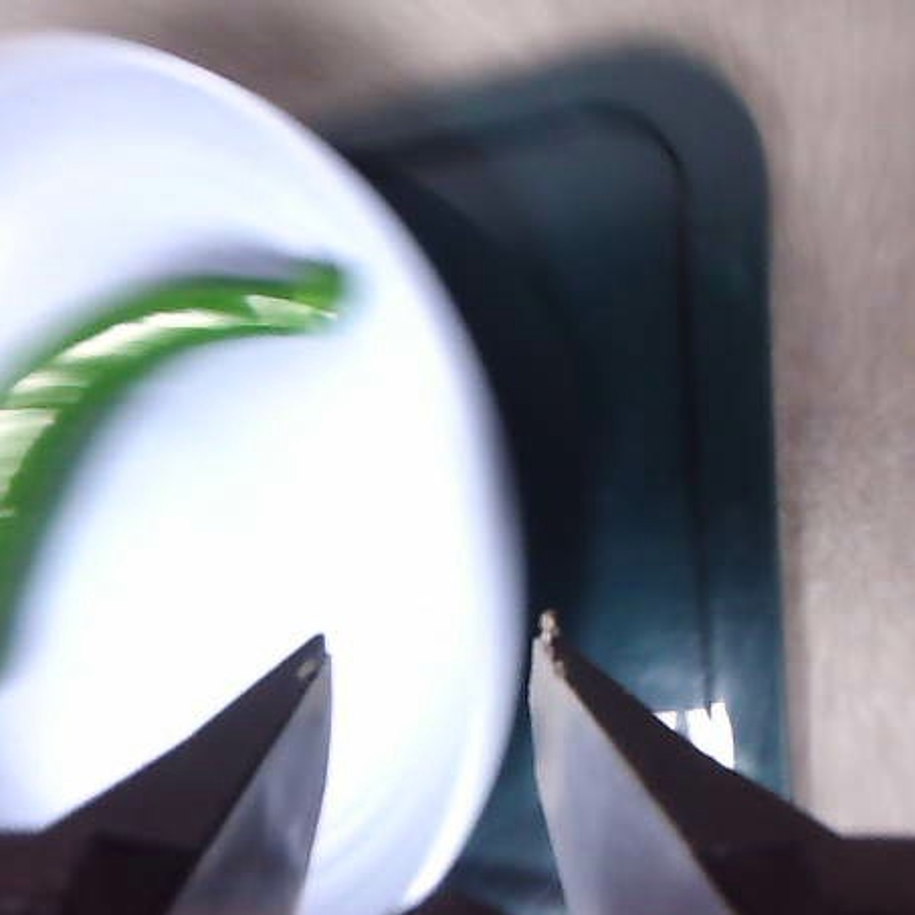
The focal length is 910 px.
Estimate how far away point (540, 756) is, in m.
0.125
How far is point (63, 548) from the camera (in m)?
0.224
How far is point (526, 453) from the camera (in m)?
0.174
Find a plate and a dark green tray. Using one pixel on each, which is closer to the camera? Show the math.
Plate: at (277, 493), depth ≈ 19.5 cm
Dark green tray: at (586, 196), depth ≈ 16.3 cm
Comparison: 16.3 < 19.5
Answer: dark green tray
